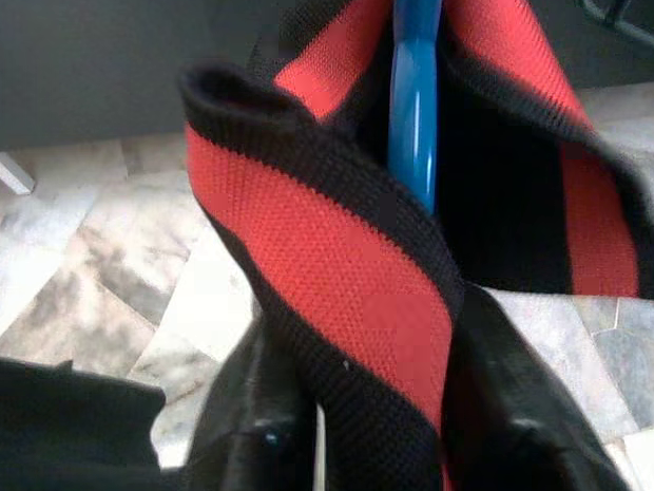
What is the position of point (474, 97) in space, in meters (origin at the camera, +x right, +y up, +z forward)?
(0.028, 0.029, 0.081)

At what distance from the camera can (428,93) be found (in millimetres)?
78

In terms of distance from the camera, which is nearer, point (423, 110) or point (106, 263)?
point (423, 110)

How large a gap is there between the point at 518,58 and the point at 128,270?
1072 mm

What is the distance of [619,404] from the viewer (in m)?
0.789

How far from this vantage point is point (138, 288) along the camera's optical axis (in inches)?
38.84

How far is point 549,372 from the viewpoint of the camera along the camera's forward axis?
2.44 inches

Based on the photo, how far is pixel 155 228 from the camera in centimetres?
108.0

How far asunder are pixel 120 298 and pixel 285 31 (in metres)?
1.010

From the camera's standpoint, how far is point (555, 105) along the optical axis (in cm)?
7.3

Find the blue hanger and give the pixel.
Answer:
[416, 108]

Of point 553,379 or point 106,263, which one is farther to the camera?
point 106,263

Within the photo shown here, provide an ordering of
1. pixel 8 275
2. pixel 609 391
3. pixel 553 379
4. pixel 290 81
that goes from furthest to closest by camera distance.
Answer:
pixel 8 275
pixel 609 391
pixel 290 81
pixel 553 379

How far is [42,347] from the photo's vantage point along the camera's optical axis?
0.921m

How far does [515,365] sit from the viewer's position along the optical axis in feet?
0.198

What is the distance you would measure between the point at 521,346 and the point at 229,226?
0.157 ft

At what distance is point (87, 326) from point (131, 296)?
0.109m

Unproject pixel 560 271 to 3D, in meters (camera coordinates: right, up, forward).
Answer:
(0.043, -0.005, 0.077)
